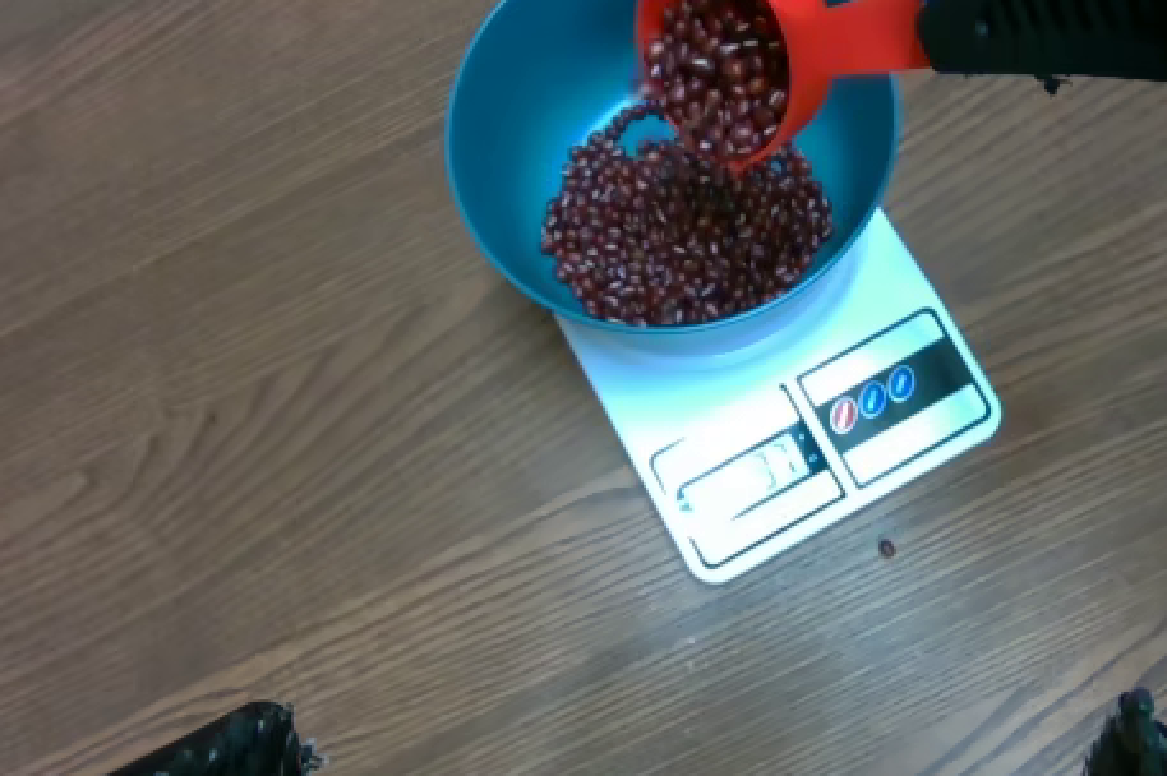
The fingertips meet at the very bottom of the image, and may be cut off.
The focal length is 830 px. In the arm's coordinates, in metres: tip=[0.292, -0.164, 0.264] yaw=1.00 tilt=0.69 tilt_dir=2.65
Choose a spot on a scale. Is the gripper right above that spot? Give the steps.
Scale: at (780, 458)
Where the gripper would land: (745, 682)
Error right in the image ≈ 0.015 m
Error up in the image ≈ 0.094 m
Image right, in the arm's axes = (cos(yaw), sin(yaw)) = (cos(1.00), sin(1.00)) = (0.540, 0.841)
Image up, in the arm's axes = (-sin(yaw), cos(yaw)) = (-0.841, 0.540)
Move = error right × image right + error up × image up = 0.015 × (0.540, 0.841) + 0.094 × (-0.841, 0.540) = (-0.071, 0.063) m
Goal = tip + move = (0.292, -0.164) + (-0.071, 0.063) = (0.221, -0.101) m
Distance to move = √((-0.071)² + 0.063²) = 0.095 m
Lined up (within 0.02 m)? 0.095 ≥ 0.02, so no
